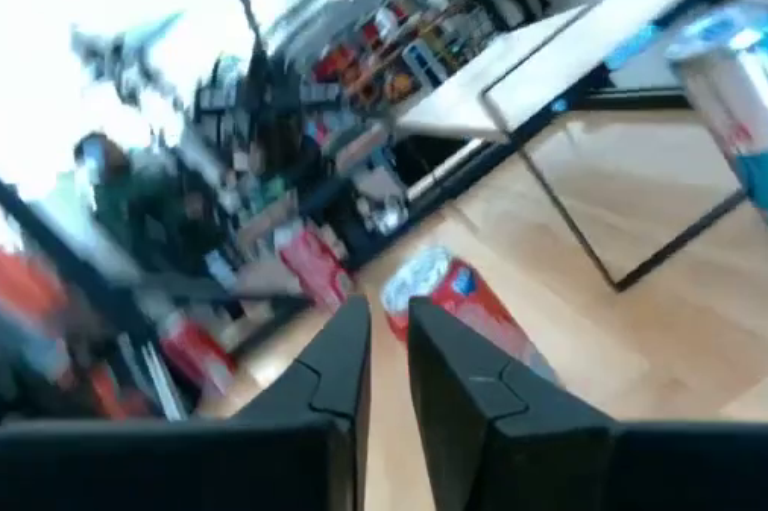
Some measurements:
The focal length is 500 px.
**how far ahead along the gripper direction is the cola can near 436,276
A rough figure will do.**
17 centimetres forward.

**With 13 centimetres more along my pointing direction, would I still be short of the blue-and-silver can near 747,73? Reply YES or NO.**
YES

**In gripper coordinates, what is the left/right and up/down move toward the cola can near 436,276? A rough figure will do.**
It's 4 centimetres to the right and 7 centimetres down.

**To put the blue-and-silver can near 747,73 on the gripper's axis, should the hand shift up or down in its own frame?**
Move up.

